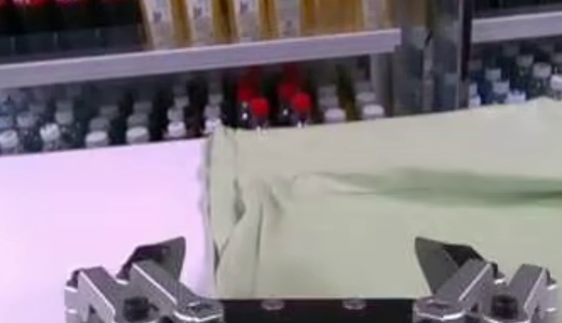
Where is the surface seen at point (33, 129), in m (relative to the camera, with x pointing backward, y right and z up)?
(-1.022, -0.461, 0.061)

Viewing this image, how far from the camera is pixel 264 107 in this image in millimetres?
1011

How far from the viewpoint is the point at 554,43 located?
4.009 feet

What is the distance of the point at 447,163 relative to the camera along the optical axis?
381 mm

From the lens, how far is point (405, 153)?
1.311 feet

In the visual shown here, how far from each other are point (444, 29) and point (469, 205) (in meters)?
0.563

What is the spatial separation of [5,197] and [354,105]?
801mm

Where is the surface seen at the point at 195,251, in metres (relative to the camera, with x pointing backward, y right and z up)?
(-0.325, -0.049, -0.051)

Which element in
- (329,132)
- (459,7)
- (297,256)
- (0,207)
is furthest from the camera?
(459,7)

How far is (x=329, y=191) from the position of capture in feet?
1.213

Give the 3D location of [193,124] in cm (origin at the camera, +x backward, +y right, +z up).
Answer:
(-104.2, -16.4, 7.1)

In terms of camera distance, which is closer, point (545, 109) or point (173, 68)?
point (545, 109)

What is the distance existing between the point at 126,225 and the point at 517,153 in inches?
10.59

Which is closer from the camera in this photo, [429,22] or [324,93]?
[429,22]

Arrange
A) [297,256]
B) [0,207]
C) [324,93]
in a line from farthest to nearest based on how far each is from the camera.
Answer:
[324,93], [0,207], [297,256]

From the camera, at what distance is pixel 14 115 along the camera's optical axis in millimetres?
1110

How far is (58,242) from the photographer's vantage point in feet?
1.108

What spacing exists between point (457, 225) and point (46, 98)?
1.008 metres

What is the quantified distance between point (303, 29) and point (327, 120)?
17.5 cm

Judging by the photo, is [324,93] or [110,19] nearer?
[110,19]

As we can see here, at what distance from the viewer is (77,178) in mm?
402

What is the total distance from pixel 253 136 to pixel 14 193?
0.581 feet

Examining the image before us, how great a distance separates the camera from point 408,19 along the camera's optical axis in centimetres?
89.3
